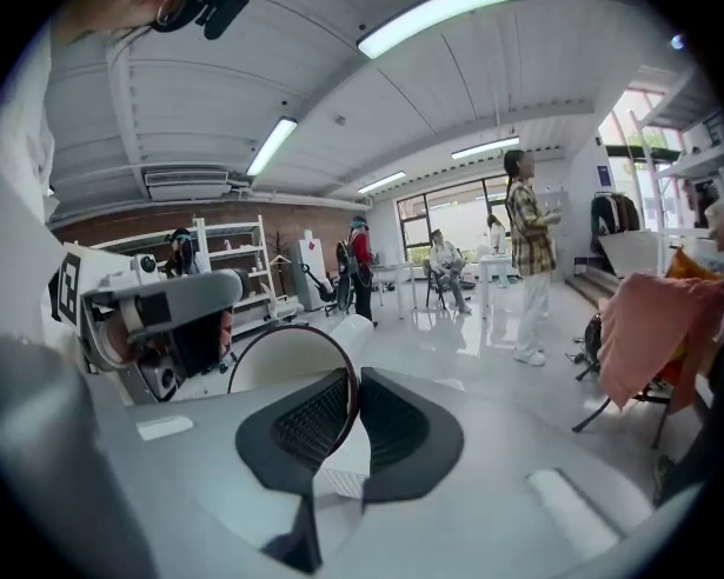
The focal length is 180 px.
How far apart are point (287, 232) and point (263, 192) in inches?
41.67

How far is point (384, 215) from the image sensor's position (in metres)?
5.407

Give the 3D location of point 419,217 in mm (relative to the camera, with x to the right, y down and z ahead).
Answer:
(1741, -2170, 4996)

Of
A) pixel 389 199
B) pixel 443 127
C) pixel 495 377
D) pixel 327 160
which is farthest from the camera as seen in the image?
pixel 389 199

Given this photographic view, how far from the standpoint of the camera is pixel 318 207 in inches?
175.00

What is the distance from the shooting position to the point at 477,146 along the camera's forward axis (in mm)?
2109

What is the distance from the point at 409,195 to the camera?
16.134 feet

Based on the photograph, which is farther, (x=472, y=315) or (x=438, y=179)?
(x=438, y=179)

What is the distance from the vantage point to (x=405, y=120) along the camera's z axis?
1960 millimetres

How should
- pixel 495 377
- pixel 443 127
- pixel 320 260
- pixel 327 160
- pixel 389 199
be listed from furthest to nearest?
pixel 389 199 > pixel 320 260 > pixel 327 160 > pixel 443 127 > pixel 495 377

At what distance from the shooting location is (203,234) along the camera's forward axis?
2.050 m

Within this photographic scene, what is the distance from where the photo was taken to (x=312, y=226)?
4331 mm

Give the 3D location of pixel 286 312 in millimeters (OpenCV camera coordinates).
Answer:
(-1161, 360, 2617)

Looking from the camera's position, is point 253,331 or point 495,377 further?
point 253,331

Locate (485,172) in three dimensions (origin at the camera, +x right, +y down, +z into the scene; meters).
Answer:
(3.074, -2.868, 3.403)

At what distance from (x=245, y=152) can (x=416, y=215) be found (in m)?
4.588

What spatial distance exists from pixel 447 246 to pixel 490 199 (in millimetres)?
2702

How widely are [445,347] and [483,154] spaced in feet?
13.909

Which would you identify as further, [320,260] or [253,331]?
[320,260]

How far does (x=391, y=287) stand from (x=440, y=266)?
6.828 ft

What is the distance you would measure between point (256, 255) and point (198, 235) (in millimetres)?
1198

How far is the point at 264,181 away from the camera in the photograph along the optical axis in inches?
120.50

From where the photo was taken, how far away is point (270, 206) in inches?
136.27
